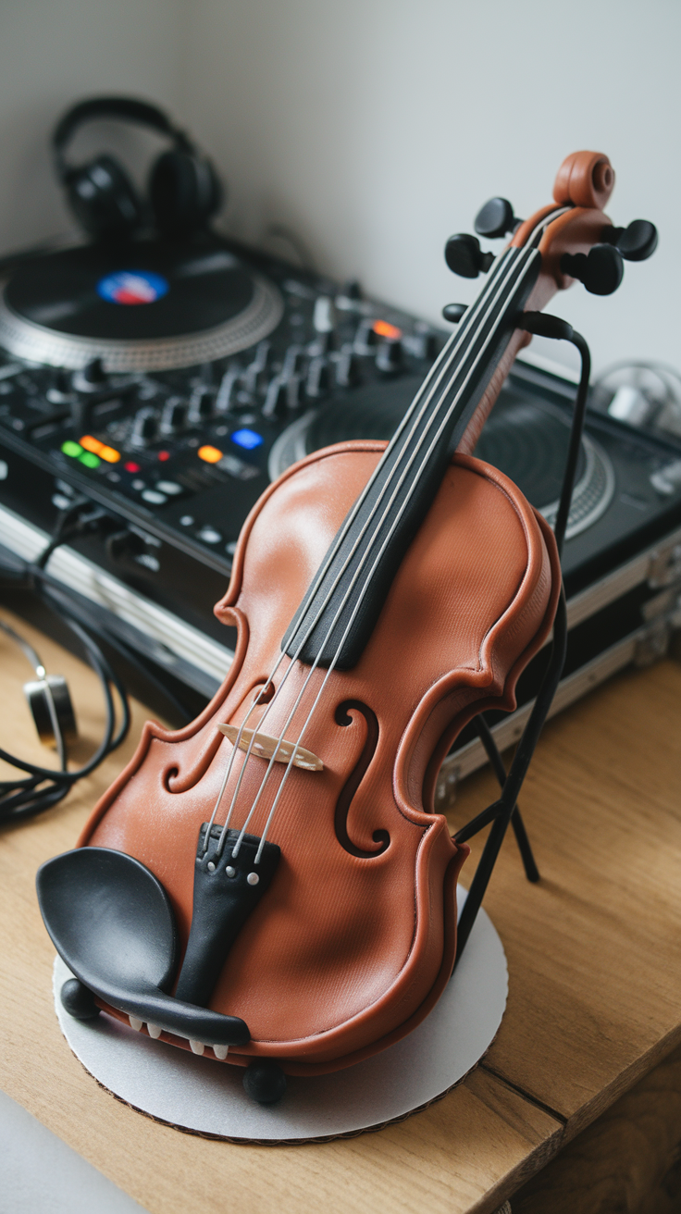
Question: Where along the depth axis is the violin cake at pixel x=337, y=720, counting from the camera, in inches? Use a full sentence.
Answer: The z-distance from the camera to the violin cake at pixel x=337, y=720 is 35.7 inches.

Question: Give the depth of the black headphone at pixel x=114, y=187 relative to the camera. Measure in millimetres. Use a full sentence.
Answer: Relative to the camera, the black headphone at pixel x=114, y=187 sits at a depth of 1488 millimetres.

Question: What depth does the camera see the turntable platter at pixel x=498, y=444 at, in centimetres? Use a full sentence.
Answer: Relative to the camera, the turntable platter at pixel x=498, y=444 sits at a depth of 123.3 centimetres.

